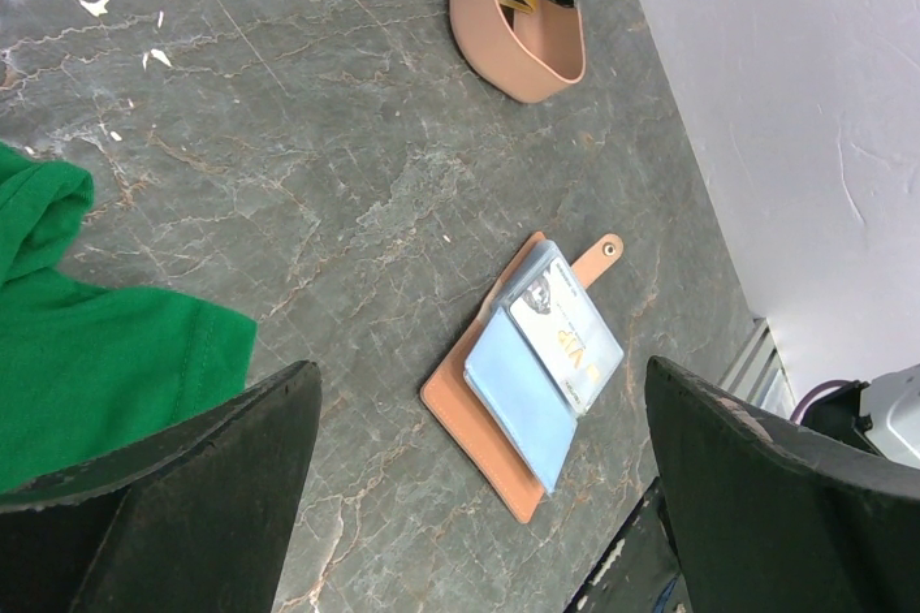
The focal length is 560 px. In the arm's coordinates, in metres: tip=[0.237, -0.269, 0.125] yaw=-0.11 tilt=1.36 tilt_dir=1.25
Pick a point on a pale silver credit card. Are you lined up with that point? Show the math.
Pale silver credit card: pixel (553, 313)
Spot straight below the gripper: (276, 427)
Gap right in the image ≈ 0.156 m
Gap up in the image ≈ 0.086 m
Image right, in the arm's axes = (cos(yaw), sin(yaw)) = (cos(-0.11), sin(-0.11)) = (0.994, -0.110)
Image up, in the arm's axes = (-sin(yaw), cos(yaw)) = (0.110, 0.994)
Move = gap right × image right + gap up × image up = 0.156 × (0.994, -0.110) + 0.086 × (0.110, 0.994) = (0.165, 0.068) m
New position = tip + move = (0.237, -0.269) + (0.165, 0.068) = (0.402, -0.201) m
Distance to move = √(0.165² + 0.068²) = 0.178 m
Lined up (within 0.02 m)? 0.178 ≥ 0.02, so no
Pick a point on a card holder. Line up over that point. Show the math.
Card holder: pixel (449, 398)
Spot straight below the gripper: (276, 427)
Gap right in the image ≈ 0.088 m
Gap up in the image ≈ 0.024 m
Image right, in the arm's axes = (cos(yaw), sin(yaw)) = (cos(-0.11), sin(-0.11)) = (0.994, -0.110)
Image up, in the arm's axes = (-sin(yaw), cos(yaw)) = (0.110, 0.994)
Move = gap right × image right + gap up × image up = 0.088 × (0.994, -0.110) + 0.024 × (0.110, 0.994) = (0.090, 0.014) m
New position = tip + move = (0.237, -0.269) + (0.090, 0.014) = (0.327, -0.255) m
Distance to move = √(0.090² + 0.014²) = 0.091 m
Already lined up (within 0.02 m)? 0.091 ≥ 0.02, so no
